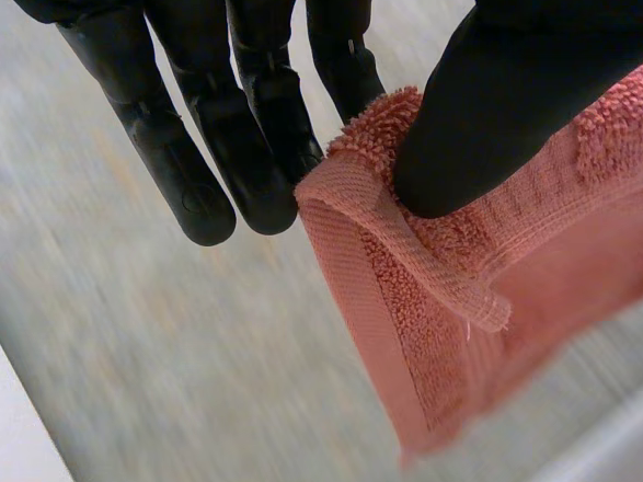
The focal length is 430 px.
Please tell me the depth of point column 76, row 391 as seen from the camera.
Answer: Approximately 0.499 m.
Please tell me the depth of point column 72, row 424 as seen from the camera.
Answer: Approximately 0.493 m.
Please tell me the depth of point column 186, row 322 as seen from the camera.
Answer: Approximately 0.514 m.
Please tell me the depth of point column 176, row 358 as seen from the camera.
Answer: Approximately 0.507 m.
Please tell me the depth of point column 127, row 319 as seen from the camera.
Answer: Approximately 0.514 m.
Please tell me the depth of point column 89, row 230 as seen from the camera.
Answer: Approximately 0.532 m.
